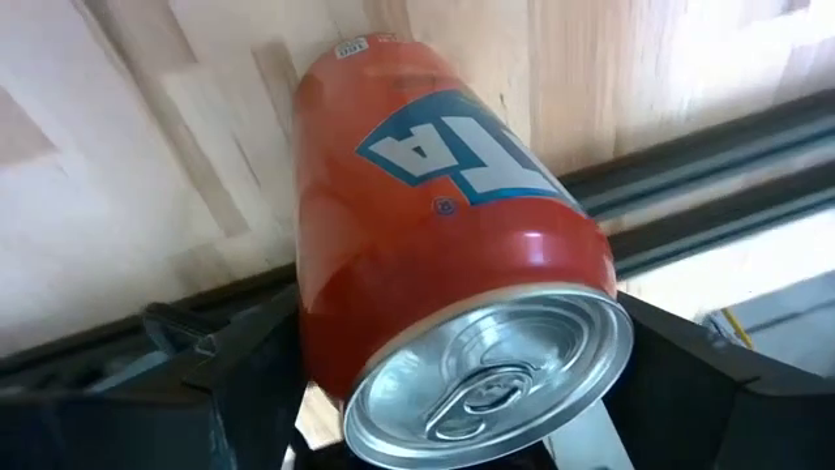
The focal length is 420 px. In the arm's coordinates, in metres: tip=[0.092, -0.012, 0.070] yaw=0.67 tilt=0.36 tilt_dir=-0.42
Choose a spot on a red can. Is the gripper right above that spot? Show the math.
Red can: pixel (467, 327)
Spot straight below the gripper: (407, 146)
Error right in the image ≈ -0.008 m, ignoring height (the point only appears right of the landing spot because of the viewpoint)
Error up in the image ≈ 0.030 m, ignoring height (the point only appears below the landing spot because of the viewpoint)
Image right, in the arm's axes = (cos(yaw), sin(yaw)) = (cos(0.67), sin(0.67)) = (0.784, 0.621)
Image up, in the arm's axes = (-sin(yaw), cos(yaw)) = (-0.621, 0.784)
Move = error right × image right + error up × image up = -0.008 × (0.784, 0.621) + 0.030 × (-0.621, 0.784) = (-0.025, 0.019) m
Goal = tip + move = (0.092, -0.012) + (-0.025, 0.019) = (0.067, 0.007) m
Distance to move = √((-0.025)² + 0.019²) = 0.031 m
Lined up (within 0.02 m)? 0.031 ≥ 0.02, so no
